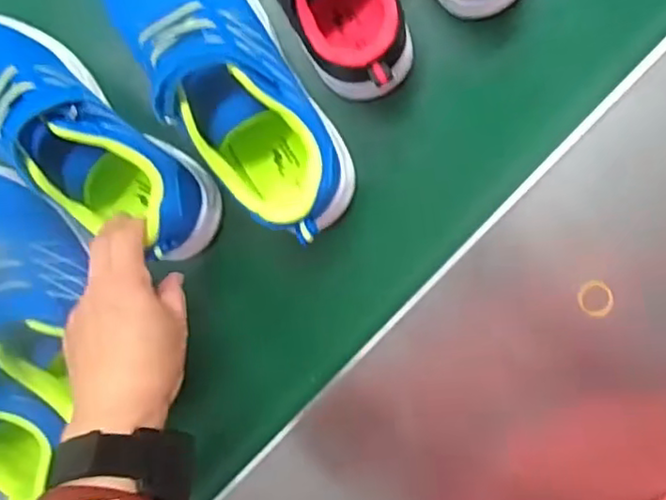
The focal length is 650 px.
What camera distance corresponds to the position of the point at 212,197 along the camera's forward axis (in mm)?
479

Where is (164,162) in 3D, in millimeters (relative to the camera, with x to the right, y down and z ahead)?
(-117, -61, 449)

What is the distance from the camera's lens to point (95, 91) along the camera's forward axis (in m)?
0.487

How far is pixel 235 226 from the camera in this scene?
499mm

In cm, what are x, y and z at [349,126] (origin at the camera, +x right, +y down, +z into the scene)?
(1.2, -9.1, 47.4)

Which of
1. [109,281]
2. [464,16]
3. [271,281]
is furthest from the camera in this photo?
[271,281]

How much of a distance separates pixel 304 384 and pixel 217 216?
144 mm

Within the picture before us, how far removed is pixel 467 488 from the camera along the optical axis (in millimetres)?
516

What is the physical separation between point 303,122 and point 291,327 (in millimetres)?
165

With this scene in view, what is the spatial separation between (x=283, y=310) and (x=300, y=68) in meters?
0.183

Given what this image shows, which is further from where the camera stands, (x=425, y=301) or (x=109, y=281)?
(x=425, y=301)

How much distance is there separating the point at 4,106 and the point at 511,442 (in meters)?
0.432

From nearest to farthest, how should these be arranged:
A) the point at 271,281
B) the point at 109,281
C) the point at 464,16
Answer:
the point at 109,281
the point at 464,16
the point at 271,281

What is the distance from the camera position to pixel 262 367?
1.660ft

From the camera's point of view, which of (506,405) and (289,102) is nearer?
(289,102)

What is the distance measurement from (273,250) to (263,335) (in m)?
0.066

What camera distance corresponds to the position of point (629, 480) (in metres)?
0.474

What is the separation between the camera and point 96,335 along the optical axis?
0.375 metres

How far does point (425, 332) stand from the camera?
1.556 ft

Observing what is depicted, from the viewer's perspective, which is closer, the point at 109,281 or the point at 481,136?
the point at 109,281

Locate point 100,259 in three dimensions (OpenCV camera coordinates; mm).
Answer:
(-143, 5, 401)

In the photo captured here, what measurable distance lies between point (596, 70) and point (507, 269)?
150mm

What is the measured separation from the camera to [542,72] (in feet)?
1.496
